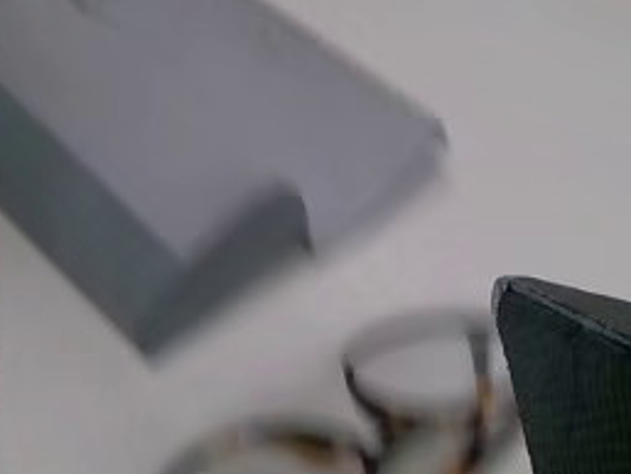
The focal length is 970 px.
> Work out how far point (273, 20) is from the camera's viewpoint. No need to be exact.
36 centimeters
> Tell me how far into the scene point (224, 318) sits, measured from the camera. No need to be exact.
26 centimeters
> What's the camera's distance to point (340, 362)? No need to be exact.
26 centimeters
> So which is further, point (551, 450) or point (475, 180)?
Point (475, 180)
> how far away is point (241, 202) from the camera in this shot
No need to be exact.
28 centimeters
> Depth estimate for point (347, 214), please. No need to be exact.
30 centimeters
